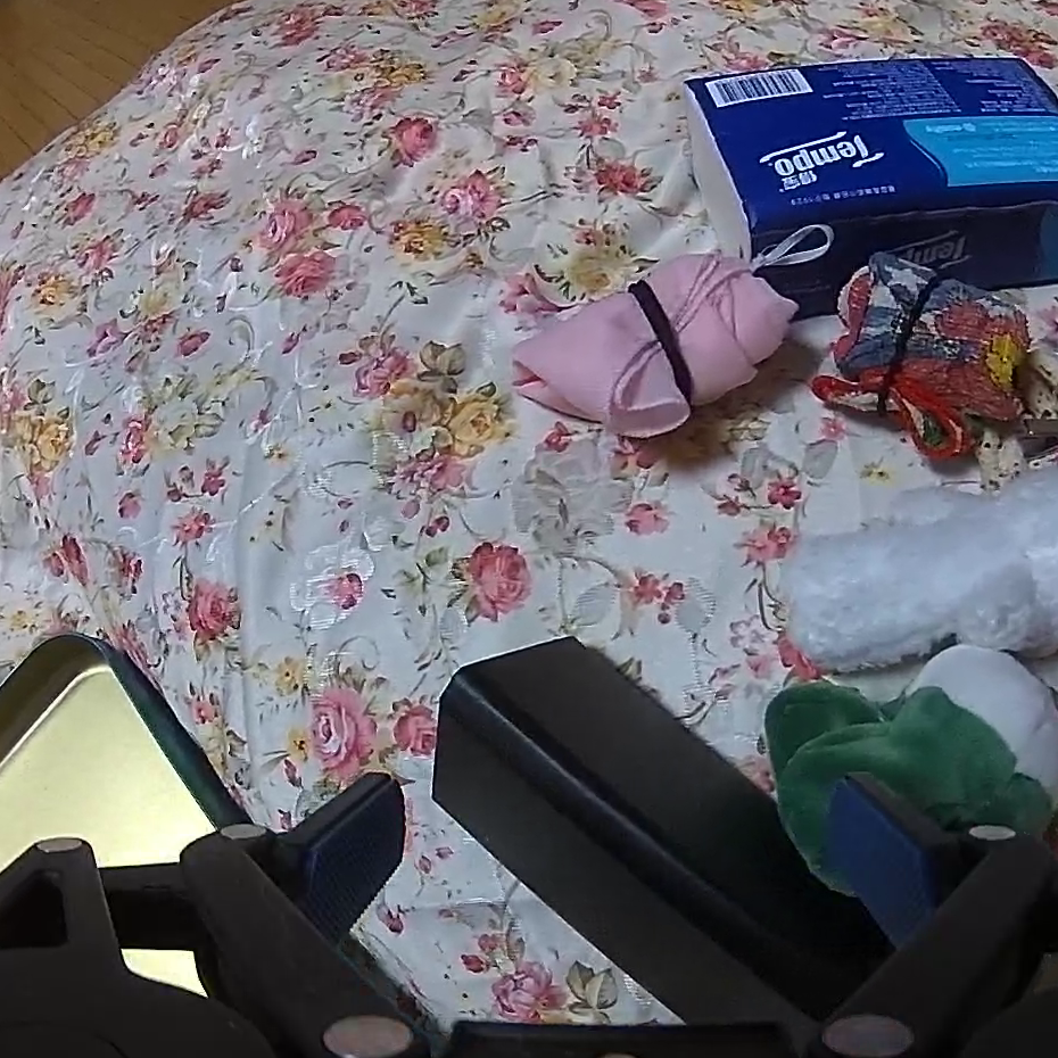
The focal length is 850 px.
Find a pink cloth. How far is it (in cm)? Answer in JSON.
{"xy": [598, 364], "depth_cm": 24.7}
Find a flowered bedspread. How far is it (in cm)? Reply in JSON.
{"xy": [206, 411], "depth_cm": 31.3}
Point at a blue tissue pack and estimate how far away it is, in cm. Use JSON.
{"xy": [965, 170], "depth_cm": 25.5}
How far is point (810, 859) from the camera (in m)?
0.196
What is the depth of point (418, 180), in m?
0.340
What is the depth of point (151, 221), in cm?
36.0
